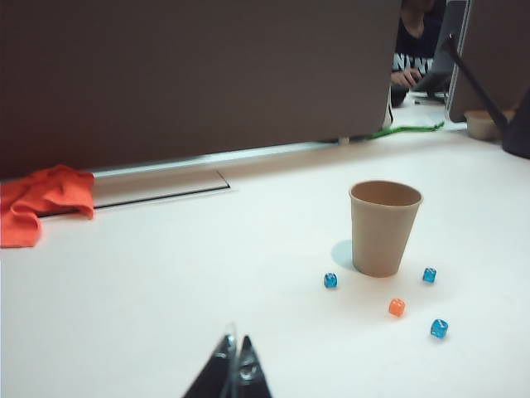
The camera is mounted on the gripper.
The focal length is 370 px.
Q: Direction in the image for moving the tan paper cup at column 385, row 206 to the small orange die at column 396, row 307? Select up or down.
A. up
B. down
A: B
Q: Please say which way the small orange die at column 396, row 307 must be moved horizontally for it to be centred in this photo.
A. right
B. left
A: B
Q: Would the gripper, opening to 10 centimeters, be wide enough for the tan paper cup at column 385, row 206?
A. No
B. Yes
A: B
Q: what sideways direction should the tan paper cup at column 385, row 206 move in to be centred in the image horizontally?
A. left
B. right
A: A
